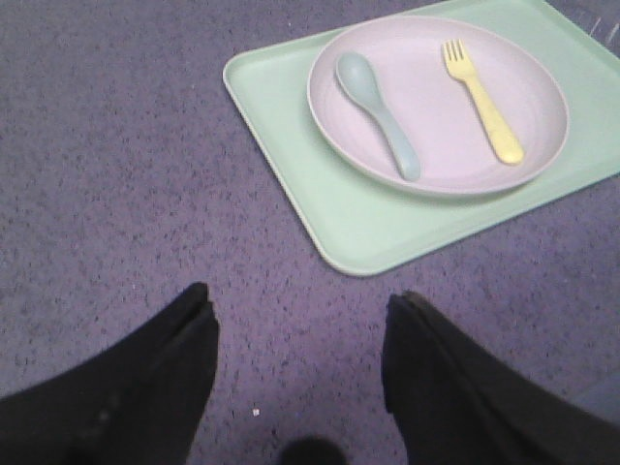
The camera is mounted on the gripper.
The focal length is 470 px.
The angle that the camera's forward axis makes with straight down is 32 deg.
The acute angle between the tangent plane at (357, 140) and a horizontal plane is 1 deg.
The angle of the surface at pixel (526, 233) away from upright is 90 deg.
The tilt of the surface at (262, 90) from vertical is 90 deg.
